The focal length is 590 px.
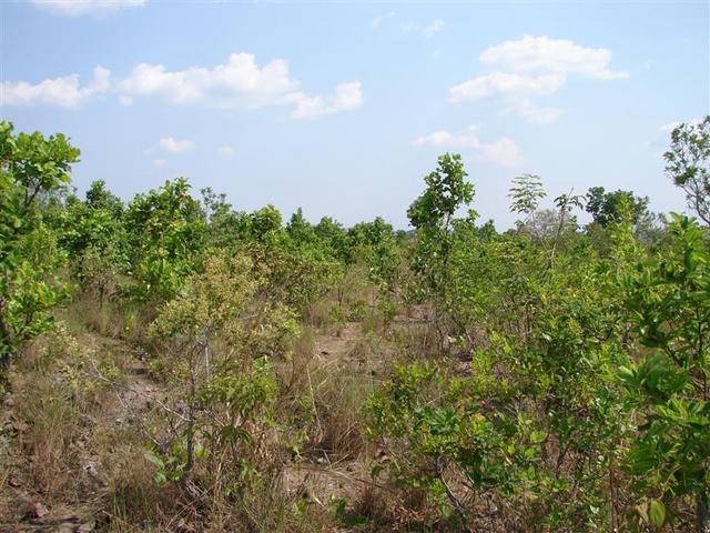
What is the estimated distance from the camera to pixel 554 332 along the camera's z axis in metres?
2.96

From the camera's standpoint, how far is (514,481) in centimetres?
266

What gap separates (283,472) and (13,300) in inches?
116

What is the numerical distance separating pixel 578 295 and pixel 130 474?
9.78ft

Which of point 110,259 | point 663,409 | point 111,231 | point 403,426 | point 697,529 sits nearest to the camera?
point 663,409

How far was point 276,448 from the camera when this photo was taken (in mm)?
3787

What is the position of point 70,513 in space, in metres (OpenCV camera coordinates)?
(-1.80, 1.56, 3.72)

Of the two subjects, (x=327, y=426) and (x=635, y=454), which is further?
(x=327, y=426)

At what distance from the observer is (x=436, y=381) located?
3.36m

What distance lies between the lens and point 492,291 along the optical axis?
17.7ft

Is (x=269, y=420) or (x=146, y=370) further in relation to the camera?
(x=146, y=370)

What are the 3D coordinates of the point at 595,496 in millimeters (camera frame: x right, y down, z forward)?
(1114, 1068, 2730)

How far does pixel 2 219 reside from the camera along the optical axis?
483cm

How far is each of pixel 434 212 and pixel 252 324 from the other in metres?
4.20

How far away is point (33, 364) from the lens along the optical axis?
18.4 ft

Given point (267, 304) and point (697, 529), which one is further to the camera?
point (267, 304)

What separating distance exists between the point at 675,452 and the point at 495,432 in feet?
2.88

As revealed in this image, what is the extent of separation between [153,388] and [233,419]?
2.58 m

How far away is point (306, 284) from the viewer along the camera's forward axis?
774 centimetres

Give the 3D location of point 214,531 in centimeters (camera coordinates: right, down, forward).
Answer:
(-79, 149, 331)

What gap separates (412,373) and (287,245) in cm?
741

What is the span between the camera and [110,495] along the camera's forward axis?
12.2 ft

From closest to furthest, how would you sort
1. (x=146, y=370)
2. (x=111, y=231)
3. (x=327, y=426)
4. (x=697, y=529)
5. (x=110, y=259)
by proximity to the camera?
(x=697, y=529) < (x=327, y=426) < (x=146, y=370) < (x=110, y=259) < (x=111, y=231)
